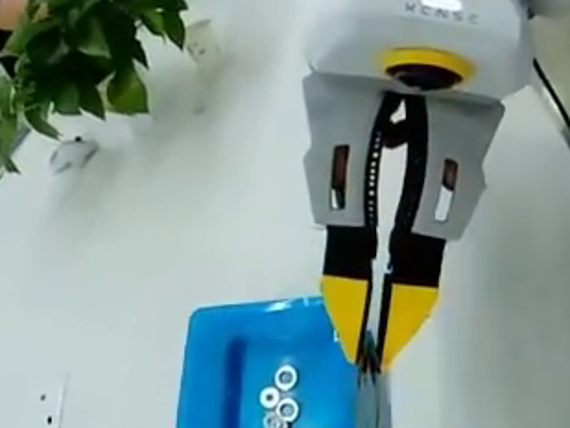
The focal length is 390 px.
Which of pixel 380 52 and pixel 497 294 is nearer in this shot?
pixel 380 52

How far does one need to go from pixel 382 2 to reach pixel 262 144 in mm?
404

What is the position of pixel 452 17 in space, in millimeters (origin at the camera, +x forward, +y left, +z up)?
(81, -38, 50)

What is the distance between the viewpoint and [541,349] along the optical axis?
0.740 ft

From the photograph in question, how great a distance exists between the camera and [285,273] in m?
0.350

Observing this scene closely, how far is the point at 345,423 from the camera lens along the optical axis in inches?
9.62

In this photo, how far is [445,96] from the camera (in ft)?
0.464

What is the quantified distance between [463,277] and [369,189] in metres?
0.175

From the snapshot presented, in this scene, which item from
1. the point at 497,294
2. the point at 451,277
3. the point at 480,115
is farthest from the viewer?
the point at 451,277

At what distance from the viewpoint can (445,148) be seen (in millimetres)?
148

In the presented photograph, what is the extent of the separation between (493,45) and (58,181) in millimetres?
759

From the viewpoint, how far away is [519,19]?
0.260ft

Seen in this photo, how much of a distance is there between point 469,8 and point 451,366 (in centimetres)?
24.4

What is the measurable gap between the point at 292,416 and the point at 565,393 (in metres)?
0.203

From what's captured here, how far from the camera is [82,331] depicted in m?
0.398

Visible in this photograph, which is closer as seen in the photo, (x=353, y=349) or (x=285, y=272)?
(x=353, y=349)

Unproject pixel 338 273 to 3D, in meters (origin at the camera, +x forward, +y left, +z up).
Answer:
(0.163, -0.023, -0.025)

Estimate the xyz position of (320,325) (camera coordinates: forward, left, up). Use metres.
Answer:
(0.280, -0.025, -0.082)

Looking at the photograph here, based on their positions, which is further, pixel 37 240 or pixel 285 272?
pixel 37 240

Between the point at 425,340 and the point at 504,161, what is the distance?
207 millimetres

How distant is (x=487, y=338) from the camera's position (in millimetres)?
248

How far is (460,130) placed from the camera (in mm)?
144

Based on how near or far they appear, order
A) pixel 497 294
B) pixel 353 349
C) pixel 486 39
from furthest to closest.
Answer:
pixel 497 294 > pixel 353 349 > pixel 486 39
